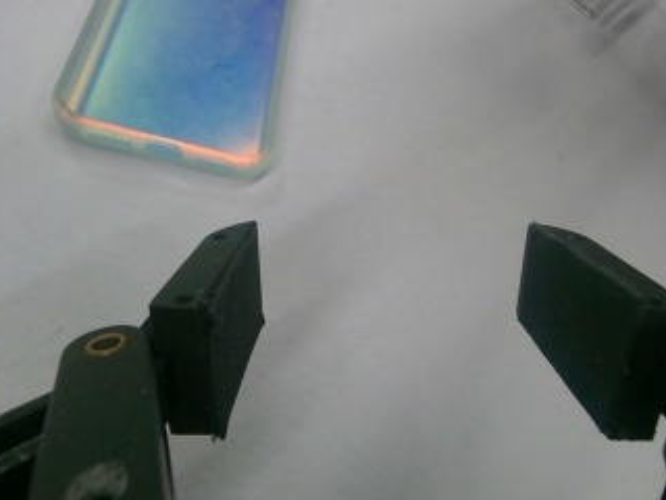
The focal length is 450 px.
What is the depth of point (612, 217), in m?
0.23
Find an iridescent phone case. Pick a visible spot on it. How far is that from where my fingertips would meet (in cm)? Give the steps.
Where the fingertips would meet: at (385, 258), depth ≈ 11.2 cm
Iridescent phone case: at (165, 90), depth ≈ 17.2 cm
Ahead = object depth - fingertip depth = 17.2 - 11.2 = 6.0 cm
Right of the fingertips ≈ -7.9 cm
Down from the fingertips ≈ -6.3 cm
Total distance = √(ahead² + right² + down²) = √(6.0² + (-7.9)² + (-6.3)²) = 11.8 cm
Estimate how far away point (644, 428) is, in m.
0.07
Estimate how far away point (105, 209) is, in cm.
14.7
